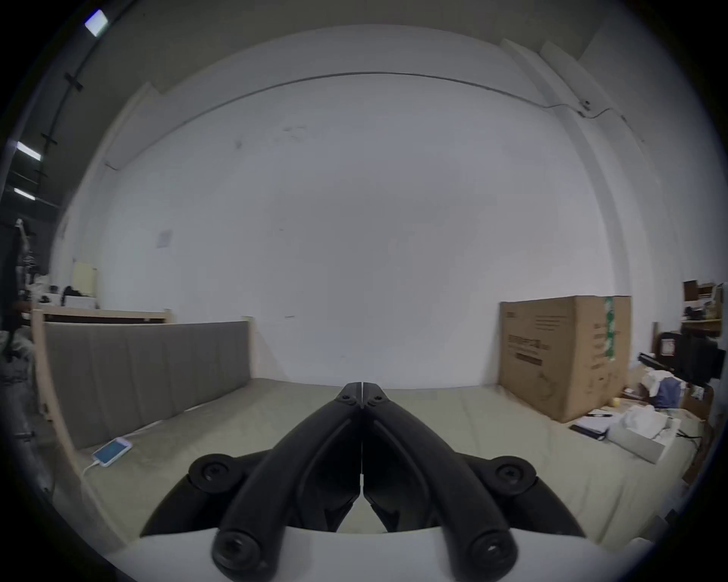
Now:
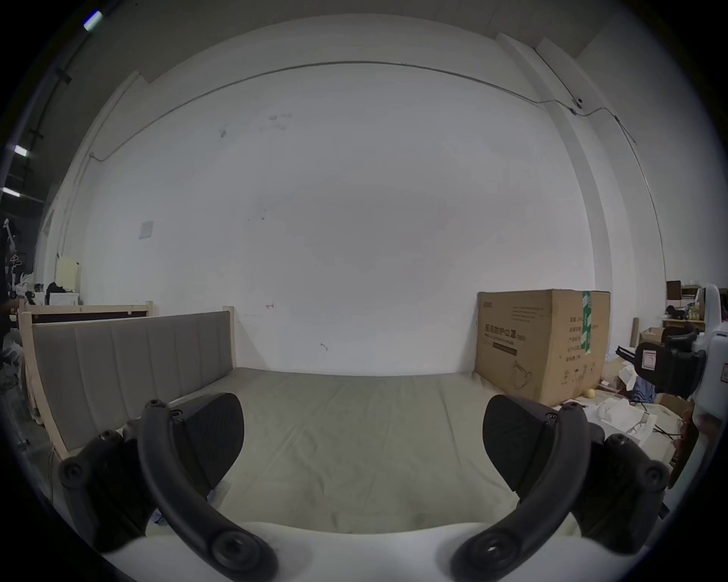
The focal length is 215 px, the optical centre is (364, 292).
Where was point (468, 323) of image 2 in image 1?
[491, 334]
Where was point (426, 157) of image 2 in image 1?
[444, 166]
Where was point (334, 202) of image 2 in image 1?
[354, 213]
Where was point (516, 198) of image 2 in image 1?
[535, 205]
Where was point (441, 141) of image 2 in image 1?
[458, 150]
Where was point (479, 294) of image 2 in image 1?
[501, 304]
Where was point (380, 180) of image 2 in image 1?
[400, 190]
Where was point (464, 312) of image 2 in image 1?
[487, 323]
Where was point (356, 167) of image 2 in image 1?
[376, 177]
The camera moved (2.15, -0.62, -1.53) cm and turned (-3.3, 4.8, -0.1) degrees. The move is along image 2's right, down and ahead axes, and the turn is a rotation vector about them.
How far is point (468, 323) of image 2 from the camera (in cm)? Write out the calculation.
Same point in image 1: (491, 334)
Lens distortion: too large to triangulate
Estimated depth ≈ 121.2 cm
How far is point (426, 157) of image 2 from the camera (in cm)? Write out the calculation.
Same point in image 1: (444, 166)
Lens distortion: too large to triangulate
Estimated depth ≈ 123.4 cm
